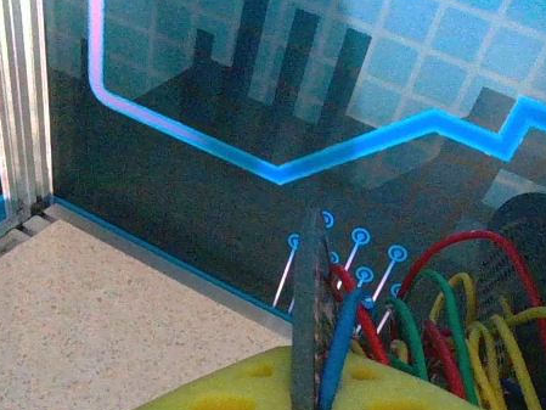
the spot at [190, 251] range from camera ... 54 cm
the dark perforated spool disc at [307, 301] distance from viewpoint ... 9 cm
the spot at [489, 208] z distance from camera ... 37 cm
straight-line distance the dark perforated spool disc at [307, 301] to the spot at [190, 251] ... 47 cm
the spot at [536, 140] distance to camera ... 33 cm
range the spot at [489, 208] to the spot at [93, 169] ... 42 cm
